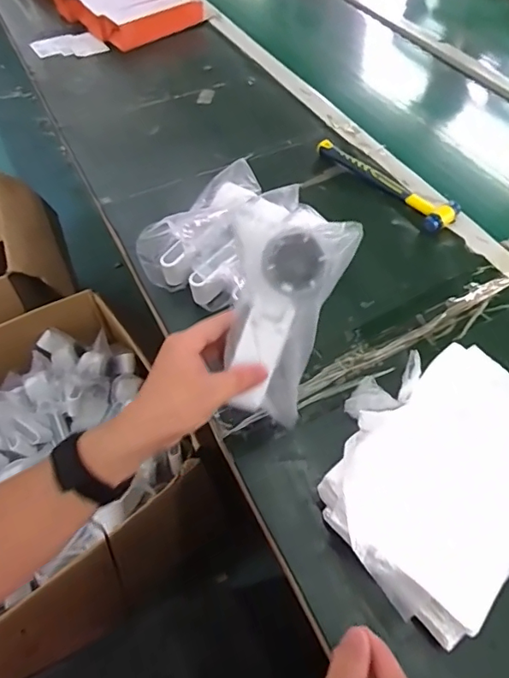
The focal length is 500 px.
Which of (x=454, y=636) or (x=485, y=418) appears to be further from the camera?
(x=485, y=418)

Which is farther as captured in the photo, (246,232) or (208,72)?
(208,72)

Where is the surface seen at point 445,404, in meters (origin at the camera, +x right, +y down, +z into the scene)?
(0.178, 0.061, 0.462)

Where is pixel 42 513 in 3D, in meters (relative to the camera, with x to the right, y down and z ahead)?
(-0.164, 0.134, 0.408)

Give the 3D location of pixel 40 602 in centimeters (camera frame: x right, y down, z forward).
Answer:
(-29.1, 35.7, 72.5)

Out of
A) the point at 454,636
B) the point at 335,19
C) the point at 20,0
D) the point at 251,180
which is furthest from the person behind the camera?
the point at 335,19

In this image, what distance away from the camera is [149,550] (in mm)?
755

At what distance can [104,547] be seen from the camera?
2.488 ft

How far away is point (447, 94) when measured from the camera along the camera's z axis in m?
2.07

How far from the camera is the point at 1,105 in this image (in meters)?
2.26

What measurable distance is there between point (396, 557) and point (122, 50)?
3.498 ft

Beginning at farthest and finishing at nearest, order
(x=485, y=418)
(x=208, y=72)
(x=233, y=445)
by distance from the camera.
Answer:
(x=208, y=72), (x=233, y=445), (x=485, y=418)

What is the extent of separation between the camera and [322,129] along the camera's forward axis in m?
0.80

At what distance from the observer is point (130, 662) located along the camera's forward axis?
0.67m

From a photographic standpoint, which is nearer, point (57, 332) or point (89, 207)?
point (57, 332)

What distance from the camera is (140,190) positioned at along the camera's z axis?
74.8 centimetres

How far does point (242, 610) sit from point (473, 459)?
40.5cm

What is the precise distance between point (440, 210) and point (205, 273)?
337 mm

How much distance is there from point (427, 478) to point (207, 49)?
0.95 metres

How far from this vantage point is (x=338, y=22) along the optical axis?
1633mm

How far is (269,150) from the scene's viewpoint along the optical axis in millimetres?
794

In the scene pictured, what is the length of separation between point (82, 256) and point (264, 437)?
4.698ft

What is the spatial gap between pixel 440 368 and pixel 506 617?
0.690 ft
